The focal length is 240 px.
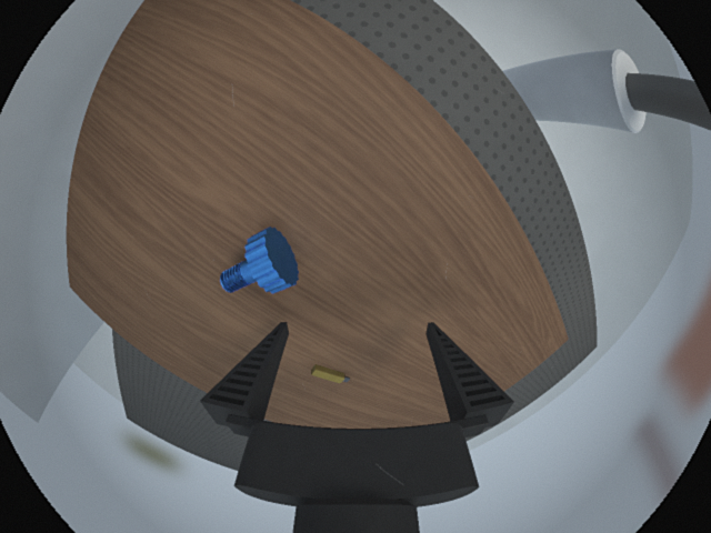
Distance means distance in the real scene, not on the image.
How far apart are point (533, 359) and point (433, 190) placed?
29.8cm

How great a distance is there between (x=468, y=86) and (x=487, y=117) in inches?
0.96

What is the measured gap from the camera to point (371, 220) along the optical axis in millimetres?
152

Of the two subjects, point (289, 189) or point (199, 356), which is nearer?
point (289, 189)

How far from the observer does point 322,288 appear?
0.575 feet

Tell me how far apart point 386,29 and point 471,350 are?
28.8 centimetres

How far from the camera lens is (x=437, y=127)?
124 millimetres

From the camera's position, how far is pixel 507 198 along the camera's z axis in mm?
150

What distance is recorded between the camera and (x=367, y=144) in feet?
0.421

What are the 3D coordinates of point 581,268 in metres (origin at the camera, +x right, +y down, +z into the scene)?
(0.260, 0.002, 0.190)

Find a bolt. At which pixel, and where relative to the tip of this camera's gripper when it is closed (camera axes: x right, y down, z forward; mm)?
[263,264], offset (-50, -47, -49)

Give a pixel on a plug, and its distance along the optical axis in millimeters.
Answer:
(329, 374), 216 millimeters

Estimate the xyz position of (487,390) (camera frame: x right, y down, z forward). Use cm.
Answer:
(7.1, 6.7, 10.4)

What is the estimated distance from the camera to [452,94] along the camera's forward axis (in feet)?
0.377

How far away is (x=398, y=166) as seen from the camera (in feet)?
0.444

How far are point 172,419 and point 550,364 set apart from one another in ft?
2.361

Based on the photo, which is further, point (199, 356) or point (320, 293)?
point (199, 356)

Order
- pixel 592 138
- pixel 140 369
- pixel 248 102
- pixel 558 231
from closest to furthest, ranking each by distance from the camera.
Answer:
pixel 248 102
pixel 558 231
pixel 140 369
pixel 592 138

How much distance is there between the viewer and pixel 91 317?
0.415 m
